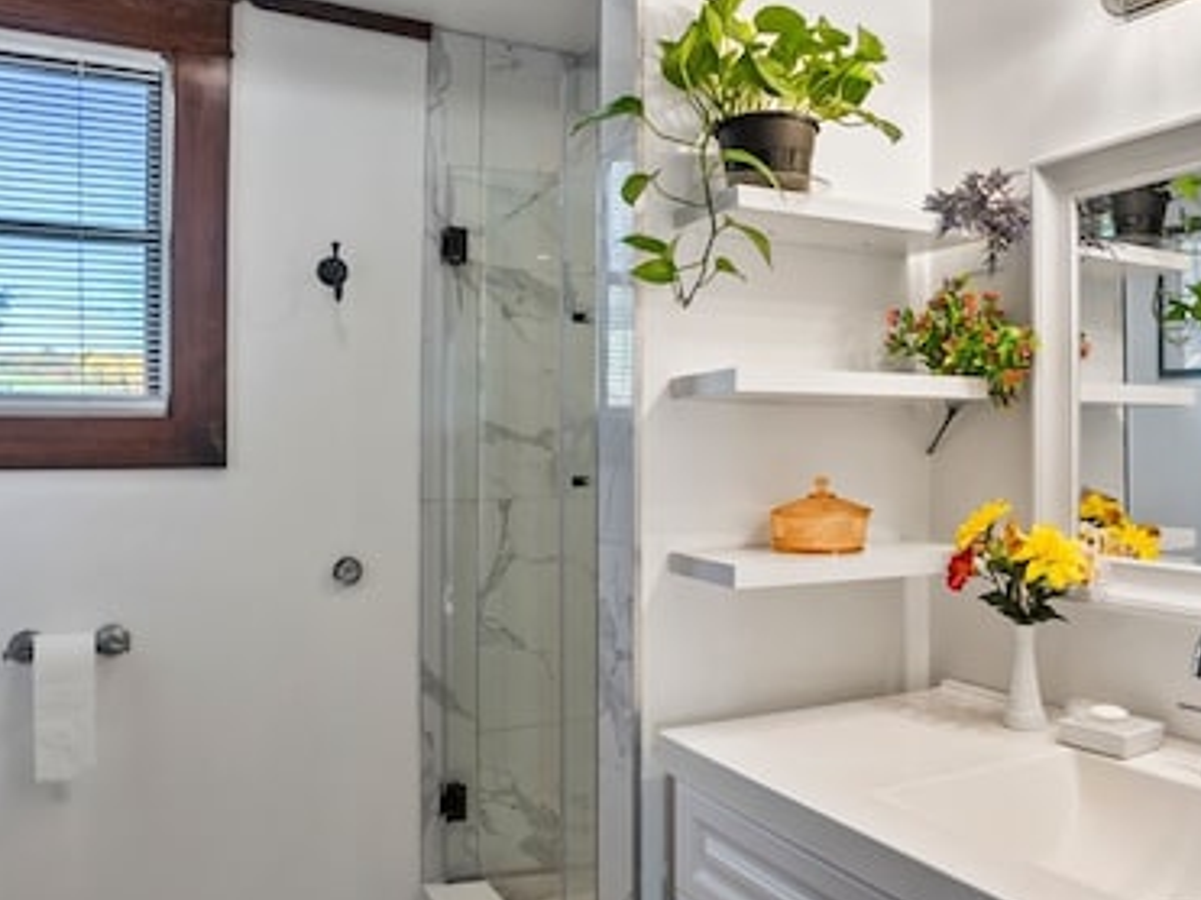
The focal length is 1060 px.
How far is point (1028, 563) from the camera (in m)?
1.550
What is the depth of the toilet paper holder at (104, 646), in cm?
228.7
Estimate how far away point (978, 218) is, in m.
1.682
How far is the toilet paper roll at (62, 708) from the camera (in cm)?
218.4
